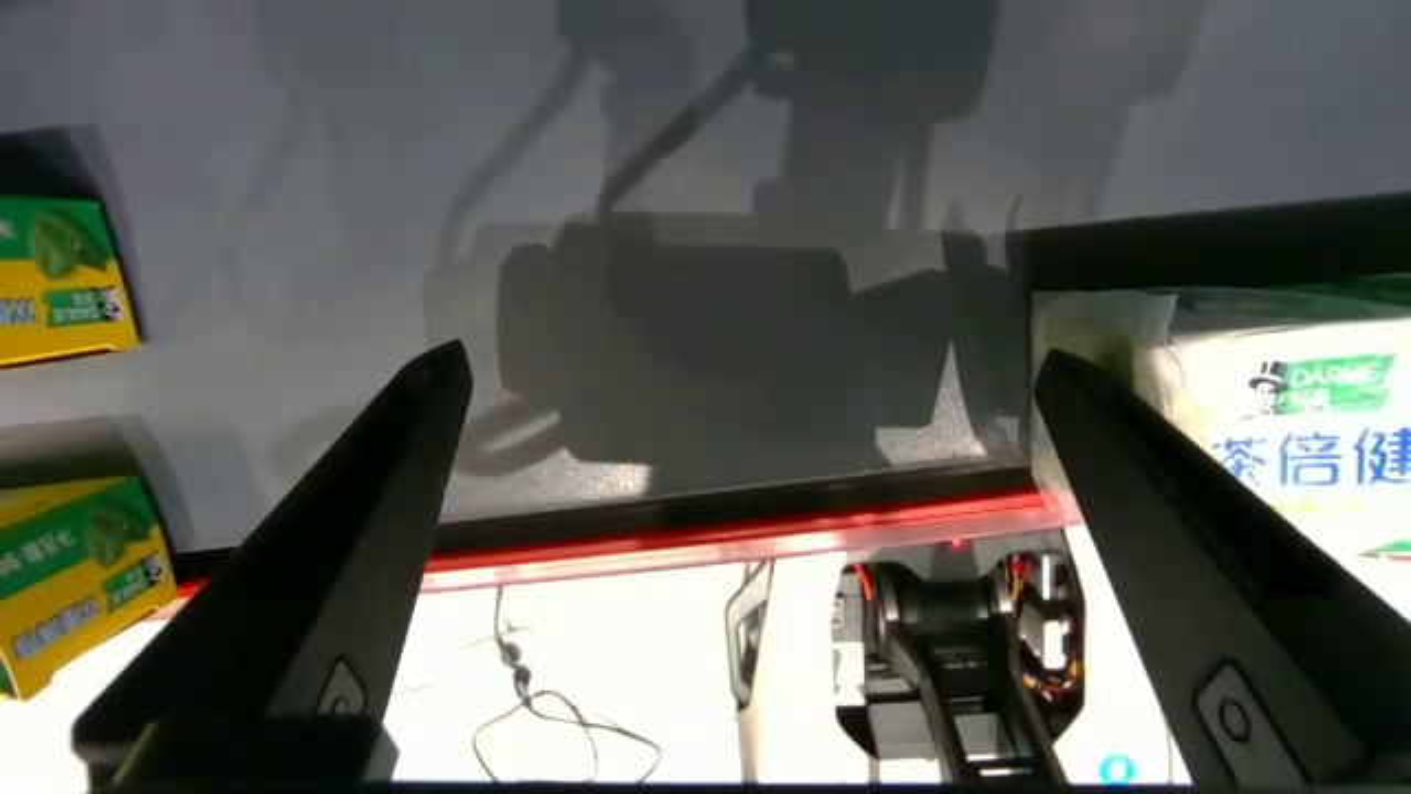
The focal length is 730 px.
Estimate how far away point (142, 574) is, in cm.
16.7
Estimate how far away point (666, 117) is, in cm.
14.7
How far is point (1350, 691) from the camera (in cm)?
6.7
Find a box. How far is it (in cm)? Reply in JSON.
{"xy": [67, 307], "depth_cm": 14.6}
